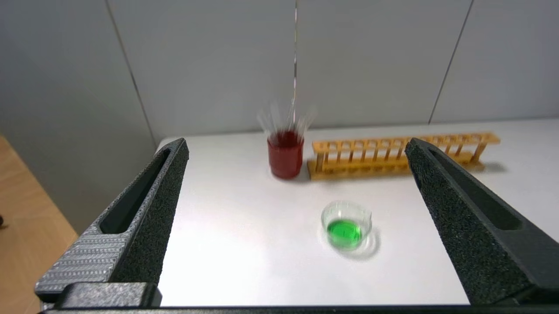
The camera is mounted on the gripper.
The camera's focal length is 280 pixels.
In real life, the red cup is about 4.2 inches long.
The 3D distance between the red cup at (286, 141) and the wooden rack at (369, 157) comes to 7.9 inches.
